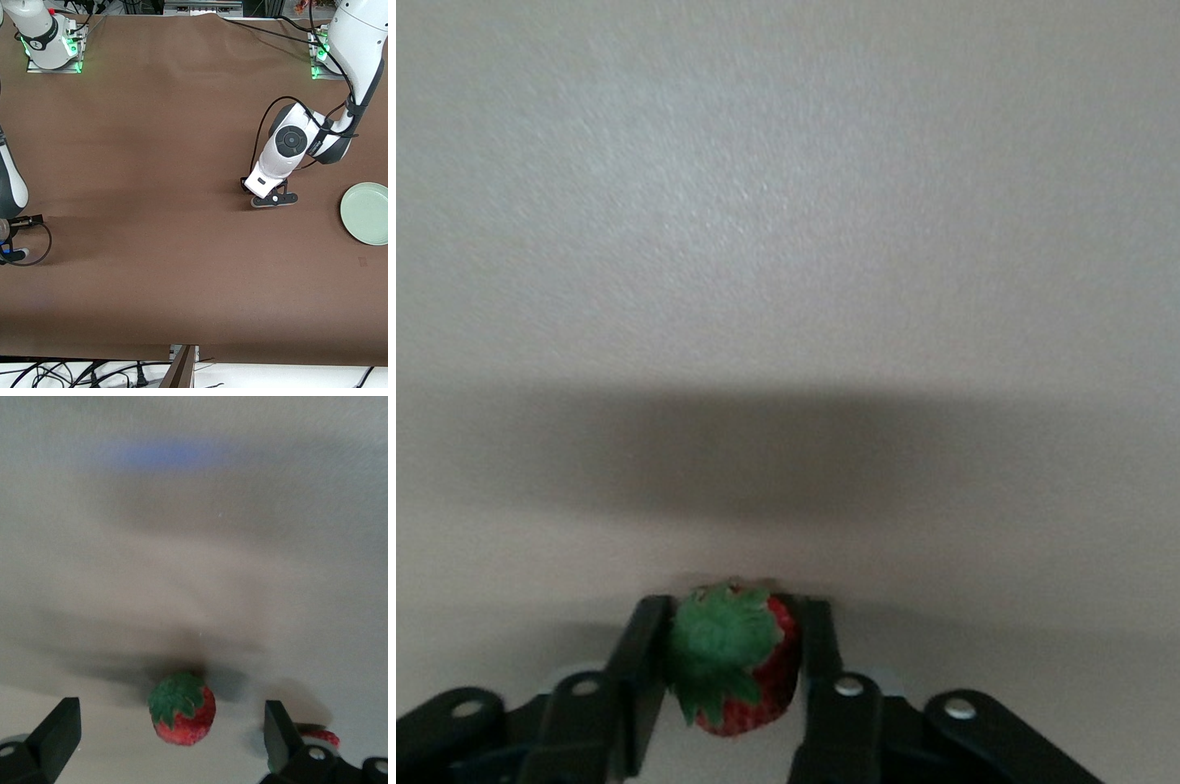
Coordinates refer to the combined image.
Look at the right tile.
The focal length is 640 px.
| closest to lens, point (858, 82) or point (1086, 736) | Point (858, 82). |
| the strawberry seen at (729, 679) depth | 133 mm. |
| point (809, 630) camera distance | 144 mm. |
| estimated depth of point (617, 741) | 105 mm. |
